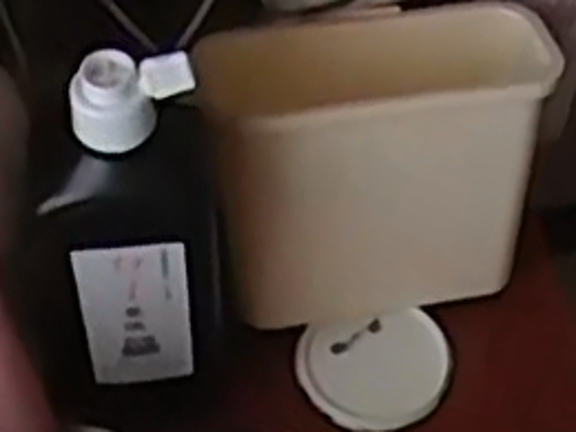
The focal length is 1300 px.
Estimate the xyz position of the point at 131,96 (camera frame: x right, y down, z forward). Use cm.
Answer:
(-5.1, -3.9, 42.7)

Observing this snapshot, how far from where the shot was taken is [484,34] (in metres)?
0.556

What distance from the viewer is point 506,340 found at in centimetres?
61.7

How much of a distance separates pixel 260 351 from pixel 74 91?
20.3 cm

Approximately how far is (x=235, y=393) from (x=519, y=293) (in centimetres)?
14.4

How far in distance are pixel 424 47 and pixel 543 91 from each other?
0.193 feet

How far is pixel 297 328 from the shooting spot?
1.971 feet

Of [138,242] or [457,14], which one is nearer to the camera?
[138,242]

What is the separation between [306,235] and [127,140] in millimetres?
145

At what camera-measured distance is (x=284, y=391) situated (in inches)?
23.18

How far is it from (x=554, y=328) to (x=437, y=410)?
2.92 inches

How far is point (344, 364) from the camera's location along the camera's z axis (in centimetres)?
59.9

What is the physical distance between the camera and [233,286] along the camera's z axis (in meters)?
0.585

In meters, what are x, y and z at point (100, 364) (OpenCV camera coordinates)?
(-0.075, 0.060, 0.532)

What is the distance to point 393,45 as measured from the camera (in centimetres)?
55.7

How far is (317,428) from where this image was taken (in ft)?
1.906

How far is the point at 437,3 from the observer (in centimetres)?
56.2

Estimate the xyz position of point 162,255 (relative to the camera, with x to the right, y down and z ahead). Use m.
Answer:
(-0.045, 0.014, 0.474)
